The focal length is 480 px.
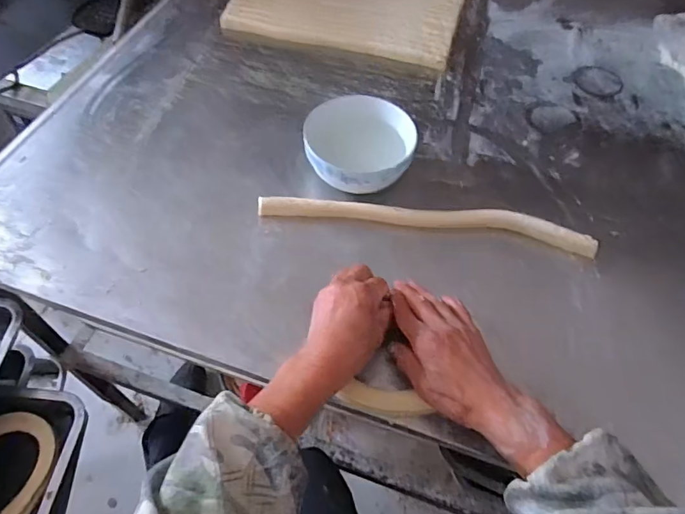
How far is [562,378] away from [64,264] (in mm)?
602

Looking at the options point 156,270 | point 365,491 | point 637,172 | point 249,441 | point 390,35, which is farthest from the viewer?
point 365,491

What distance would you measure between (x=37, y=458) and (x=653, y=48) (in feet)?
3.879

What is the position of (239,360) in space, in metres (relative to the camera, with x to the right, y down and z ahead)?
(-0.113, 0.111, 0.527)

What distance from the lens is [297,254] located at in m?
0.602

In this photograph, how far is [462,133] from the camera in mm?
745

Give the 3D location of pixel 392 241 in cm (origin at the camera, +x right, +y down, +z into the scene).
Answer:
(6.1, -2.0, 60.5)

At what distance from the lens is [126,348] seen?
1355 mm

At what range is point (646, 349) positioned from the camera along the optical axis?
1.813ft

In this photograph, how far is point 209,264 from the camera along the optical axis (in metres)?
0.594

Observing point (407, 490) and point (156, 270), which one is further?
point (407, 490)

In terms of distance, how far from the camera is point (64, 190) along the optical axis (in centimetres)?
66.2

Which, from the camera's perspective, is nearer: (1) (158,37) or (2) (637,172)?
(2) (637,172)

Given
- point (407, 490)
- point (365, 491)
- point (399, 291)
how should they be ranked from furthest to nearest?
1. point (365, 491)
2. point (407, 490)
3. point (399, 291)

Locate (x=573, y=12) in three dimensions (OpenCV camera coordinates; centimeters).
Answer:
(45.6, -48.5, 95.3)

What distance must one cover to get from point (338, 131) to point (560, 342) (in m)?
0.372

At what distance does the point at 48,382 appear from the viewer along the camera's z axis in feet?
2.751

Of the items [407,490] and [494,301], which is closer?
[494,301]

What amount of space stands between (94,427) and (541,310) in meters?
1.147

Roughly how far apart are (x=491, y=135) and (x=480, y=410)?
454 millimetres

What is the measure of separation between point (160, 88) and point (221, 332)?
490mm

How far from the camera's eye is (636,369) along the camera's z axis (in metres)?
0.545

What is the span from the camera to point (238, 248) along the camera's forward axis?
23.88 inches
